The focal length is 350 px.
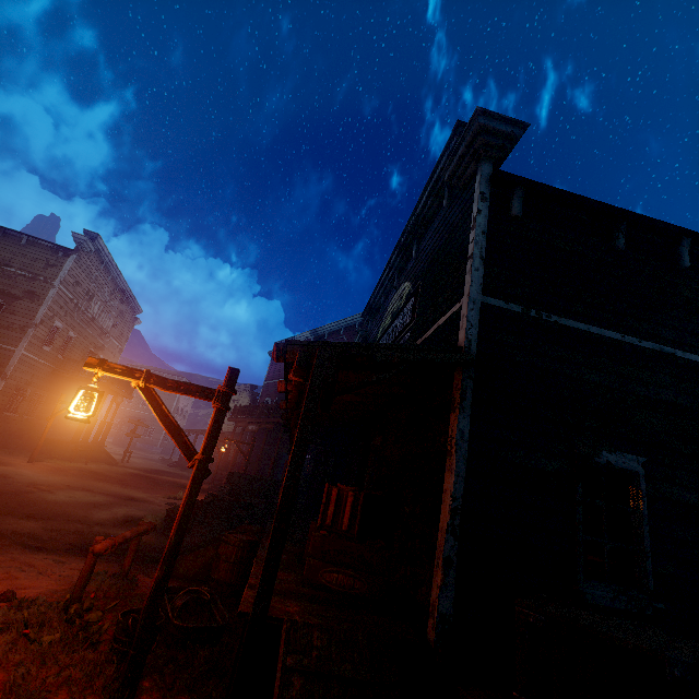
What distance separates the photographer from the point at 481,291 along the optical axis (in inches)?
192

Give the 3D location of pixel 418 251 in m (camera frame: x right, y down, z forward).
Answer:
(1.73, -2.44, 8.73)

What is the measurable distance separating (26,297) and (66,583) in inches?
767

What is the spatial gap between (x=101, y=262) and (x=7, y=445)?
1196 cm

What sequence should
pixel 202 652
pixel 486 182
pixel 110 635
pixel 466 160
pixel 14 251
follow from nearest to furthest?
pixel 202 652, pixel 110 635, pixel 486 182, pixel 466 160, pixel 14 251

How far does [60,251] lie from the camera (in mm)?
19641

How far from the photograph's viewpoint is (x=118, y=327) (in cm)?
2934

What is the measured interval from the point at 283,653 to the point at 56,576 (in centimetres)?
493

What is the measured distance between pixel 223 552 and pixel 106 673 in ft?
8.80

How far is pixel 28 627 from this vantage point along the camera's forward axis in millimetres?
3914

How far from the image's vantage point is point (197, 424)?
74688 mm

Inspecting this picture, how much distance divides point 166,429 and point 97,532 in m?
6.58

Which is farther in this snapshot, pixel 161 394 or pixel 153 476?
pixel 161 394

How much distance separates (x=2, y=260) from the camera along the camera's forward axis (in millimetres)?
18719

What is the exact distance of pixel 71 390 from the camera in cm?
2473

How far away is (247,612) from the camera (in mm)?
3340

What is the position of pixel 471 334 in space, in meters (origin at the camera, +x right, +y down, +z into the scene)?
(1.61, -0.20, 4.62)

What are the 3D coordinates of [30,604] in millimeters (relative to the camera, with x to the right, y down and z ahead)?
(-4060, 3241, 4441)

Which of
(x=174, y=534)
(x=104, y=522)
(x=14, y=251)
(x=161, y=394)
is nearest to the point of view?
(x=174, y=534)

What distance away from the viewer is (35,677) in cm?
326

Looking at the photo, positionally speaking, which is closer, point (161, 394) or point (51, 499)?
point (51, 499)

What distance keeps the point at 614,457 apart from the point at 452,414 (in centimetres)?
213

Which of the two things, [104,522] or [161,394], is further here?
[161,394]
